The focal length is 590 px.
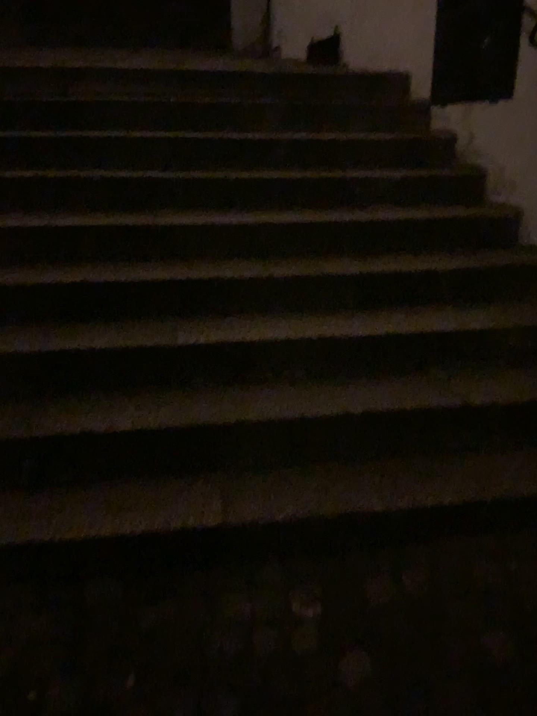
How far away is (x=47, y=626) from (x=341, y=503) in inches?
34.0

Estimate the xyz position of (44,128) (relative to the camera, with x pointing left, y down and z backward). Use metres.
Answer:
(1.16, -1.16, -3.11)

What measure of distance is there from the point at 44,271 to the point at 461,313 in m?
1.70

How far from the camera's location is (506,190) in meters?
2.83

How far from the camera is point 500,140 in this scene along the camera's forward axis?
282 centimetres

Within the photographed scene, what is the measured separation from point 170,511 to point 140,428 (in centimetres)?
30

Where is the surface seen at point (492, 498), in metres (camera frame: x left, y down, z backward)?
(-0.70, 0.46, -1.85)

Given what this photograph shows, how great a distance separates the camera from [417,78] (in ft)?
11.9

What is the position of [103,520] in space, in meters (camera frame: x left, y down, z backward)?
(0.46, 0.48, -1.68)

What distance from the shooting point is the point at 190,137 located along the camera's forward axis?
10.5 ft

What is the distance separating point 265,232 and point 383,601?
1.59 meters

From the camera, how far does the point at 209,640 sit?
4.79 feet

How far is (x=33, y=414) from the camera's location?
1915 millimetres

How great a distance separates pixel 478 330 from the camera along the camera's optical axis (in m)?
2.35

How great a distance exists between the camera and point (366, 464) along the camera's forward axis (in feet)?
6.41

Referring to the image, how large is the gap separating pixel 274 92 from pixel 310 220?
1121 mm

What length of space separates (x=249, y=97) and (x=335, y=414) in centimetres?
214

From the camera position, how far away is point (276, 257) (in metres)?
2.46
